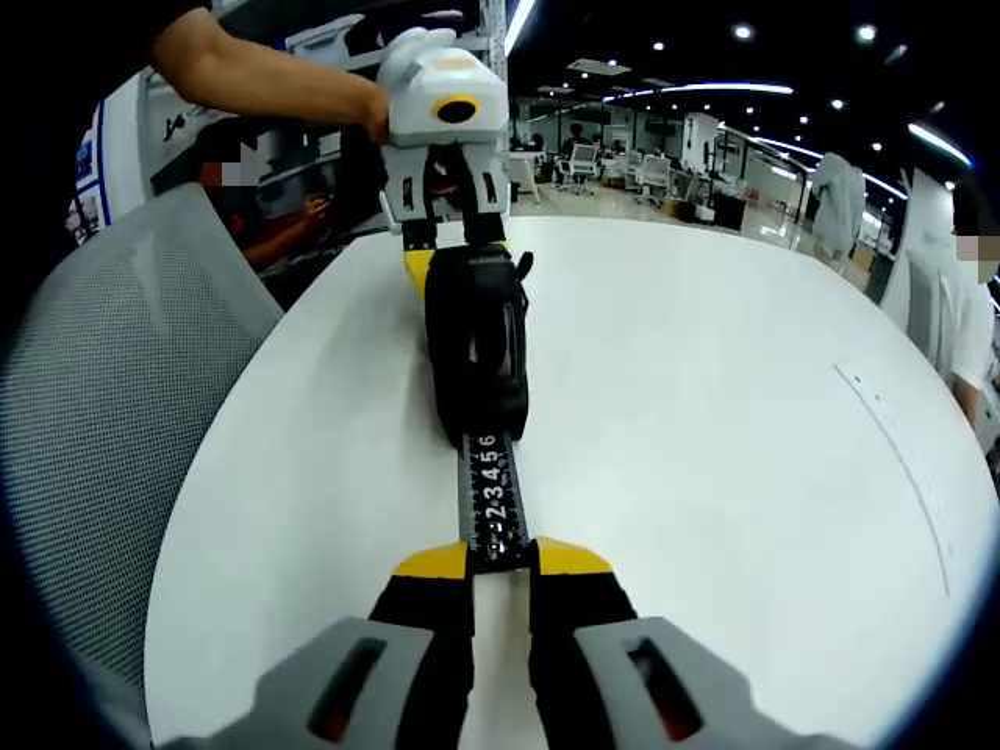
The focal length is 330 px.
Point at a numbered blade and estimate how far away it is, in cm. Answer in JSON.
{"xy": [491, 511], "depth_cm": 12.7}
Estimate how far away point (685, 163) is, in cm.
369.1
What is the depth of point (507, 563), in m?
0.11
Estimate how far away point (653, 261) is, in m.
0.38
